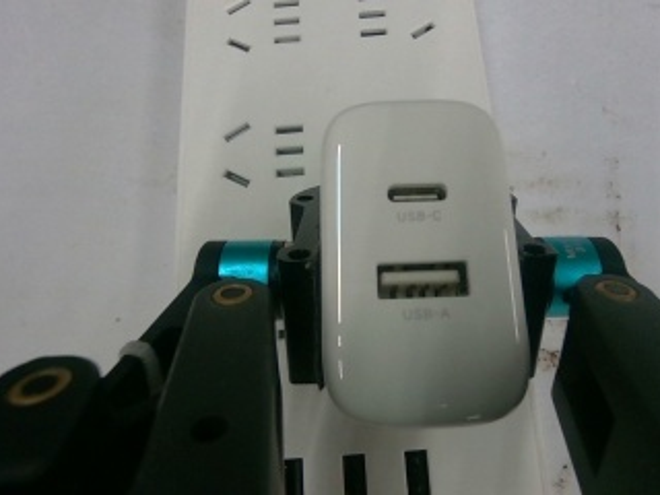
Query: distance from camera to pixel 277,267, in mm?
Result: around 89 mm
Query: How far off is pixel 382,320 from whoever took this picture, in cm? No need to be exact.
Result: around 8 cm
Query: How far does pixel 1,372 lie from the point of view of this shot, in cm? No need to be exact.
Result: around 14 cm
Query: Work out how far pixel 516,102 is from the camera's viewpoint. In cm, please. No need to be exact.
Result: around 15 cm
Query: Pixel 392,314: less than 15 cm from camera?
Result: yes
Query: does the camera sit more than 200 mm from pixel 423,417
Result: no
